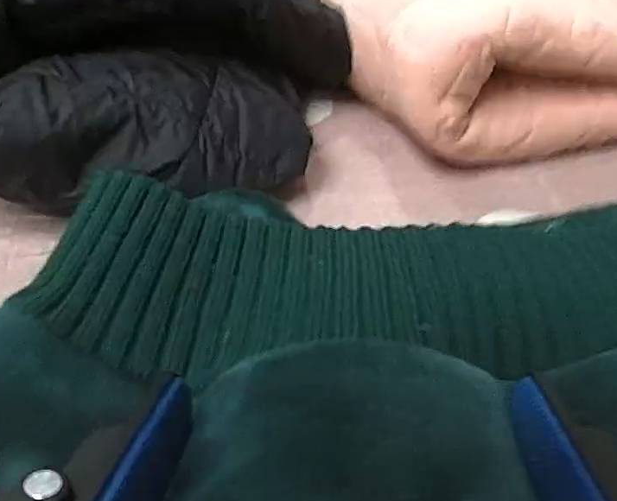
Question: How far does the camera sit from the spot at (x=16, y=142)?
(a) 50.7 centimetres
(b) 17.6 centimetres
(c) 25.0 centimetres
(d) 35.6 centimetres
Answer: b

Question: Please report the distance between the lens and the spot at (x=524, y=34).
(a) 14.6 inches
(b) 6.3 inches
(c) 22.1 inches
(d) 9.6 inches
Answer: d

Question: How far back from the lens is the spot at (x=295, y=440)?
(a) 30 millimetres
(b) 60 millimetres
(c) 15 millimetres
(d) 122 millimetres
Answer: d

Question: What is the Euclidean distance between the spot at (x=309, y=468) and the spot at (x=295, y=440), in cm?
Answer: 0.8 centimetres

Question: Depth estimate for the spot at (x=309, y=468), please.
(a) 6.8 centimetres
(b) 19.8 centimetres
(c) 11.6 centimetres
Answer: c

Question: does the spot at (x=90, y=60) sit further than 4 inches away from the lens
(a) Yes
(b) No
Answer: a

